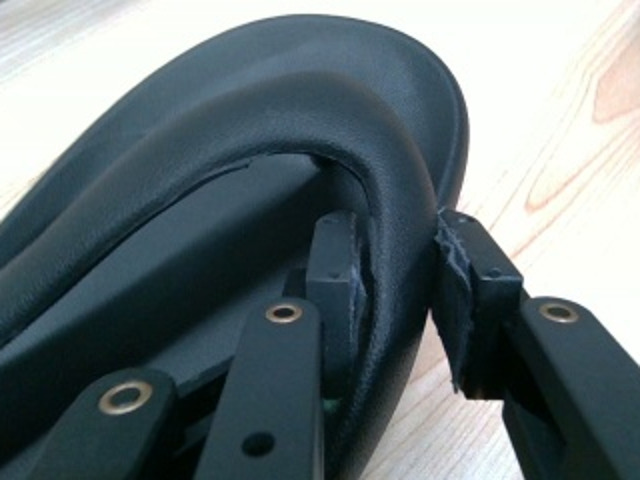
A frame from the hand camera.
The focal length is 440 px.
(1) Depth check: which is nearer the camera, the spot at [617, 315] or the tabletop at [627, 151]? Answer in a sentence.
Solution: The spot at [617, 315] and the tabletop at [627, 151] differ in depth, and the closer of them is the spot at [617, 315].
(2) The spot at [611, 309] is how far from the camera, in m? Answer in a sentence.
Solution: In this image, the depth of the spot at [611, 309] is roughly 0.15m.
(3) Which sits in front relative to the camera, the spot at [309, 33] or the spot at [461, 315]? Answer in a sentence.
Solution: Out of the spot at [309, 33] and the spot at [461, 315], closest to the camera is the spot at [461, 315].
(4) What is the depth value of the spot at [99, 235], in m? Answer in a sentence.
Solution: From the viewpoint of this photo, the spot at [99, 235] is 0.09m away.
